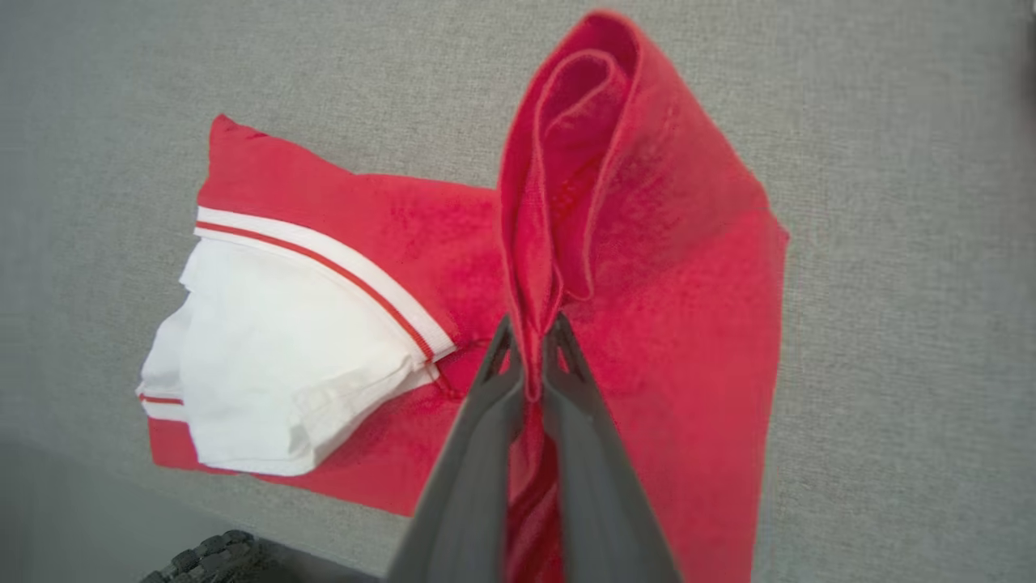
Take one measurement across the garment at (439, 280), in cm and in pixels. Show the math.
Physical size: about 29.1 cm
Edge pixels: (197, 249), (779, 324)
Apparent size = sqrt((779 - 197)^2 + (324 - 249)^2) = 587 px
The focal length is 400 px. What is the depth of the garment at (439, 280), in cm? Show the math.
Distance = focal length * physical size / apparent size = 400 * 29.1 / 587 = 19.8 cm
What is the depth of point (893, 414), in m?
0.17
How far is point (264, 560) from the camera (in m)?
0.22
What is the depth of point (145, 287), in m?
0.23
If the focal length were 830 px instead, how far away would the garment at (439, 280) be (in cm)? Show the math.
Distance = focal length * physical size / apparent size = 830 * 29.1 / 587 = 41.1 cm
